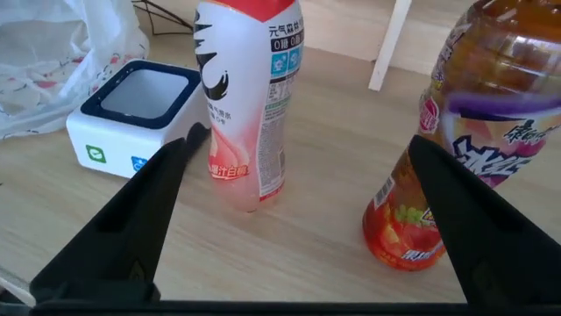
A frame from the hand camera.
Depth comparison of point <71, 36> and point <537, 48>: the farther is point <71, 36>.
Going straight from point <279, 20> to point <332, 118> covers 0.194 meters.
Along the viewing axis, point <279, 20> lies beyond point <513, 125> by 0.023 meters.
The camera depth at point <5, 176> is 0.252 meters.
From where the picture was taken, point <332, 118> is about 0.327 meters away.
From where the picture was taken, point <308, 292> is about 0.193 meters away.
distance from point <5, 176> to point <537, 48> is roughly 0.375 meters
